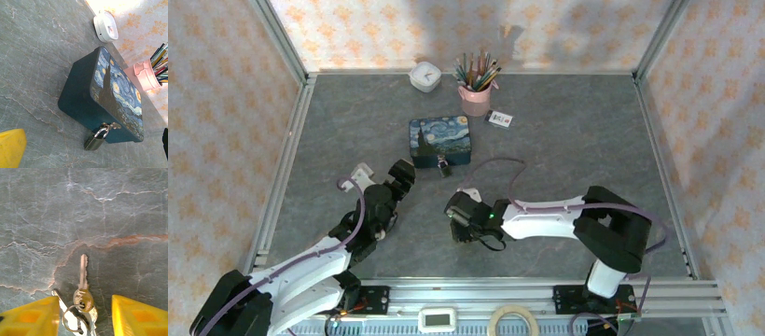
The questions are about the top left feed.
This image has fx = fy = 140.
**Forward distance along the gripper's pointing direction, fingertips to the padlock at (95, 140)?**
About 10.2 cm.

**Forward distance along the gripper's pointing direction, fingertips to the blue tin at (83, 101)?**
About 9.9 cm.

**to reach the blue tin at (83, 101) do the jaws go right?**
No.

